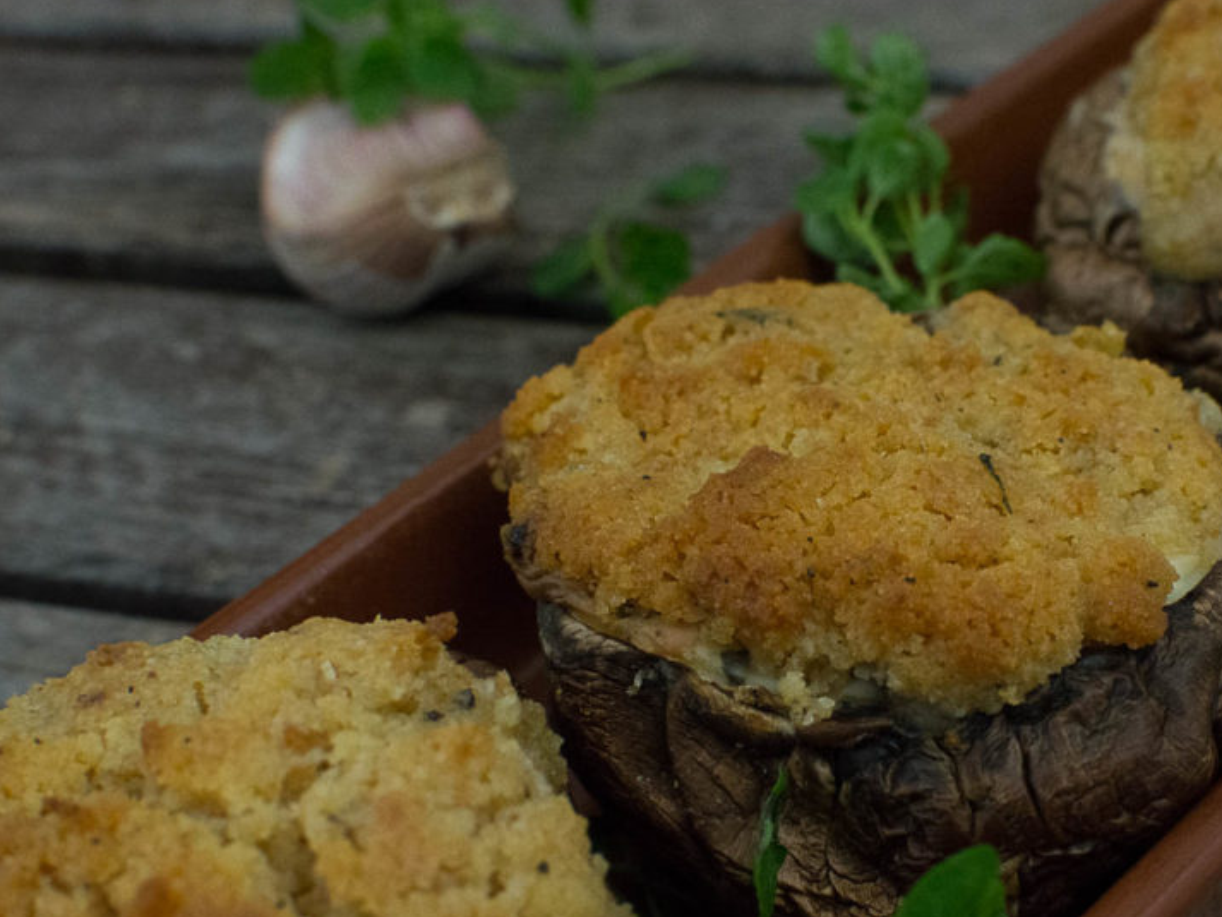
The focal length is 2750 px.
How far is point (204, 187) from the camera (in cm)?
47.0
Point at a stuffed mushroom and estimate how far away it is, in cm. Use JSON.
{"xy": [897, 590], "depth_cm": 28.0}
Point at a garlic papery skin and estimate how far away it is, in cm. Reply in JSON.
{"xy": [383, 204], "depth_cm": 41.1}
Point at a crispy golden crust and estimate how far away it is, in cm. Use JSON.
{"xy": [861, 492], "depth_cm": 28.9}
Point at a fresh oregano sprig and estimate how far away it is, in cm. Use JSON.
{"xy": [897, 189], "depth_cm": 36.7}
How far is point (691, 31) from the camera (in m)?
0.500
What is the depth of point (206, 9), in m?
0.520
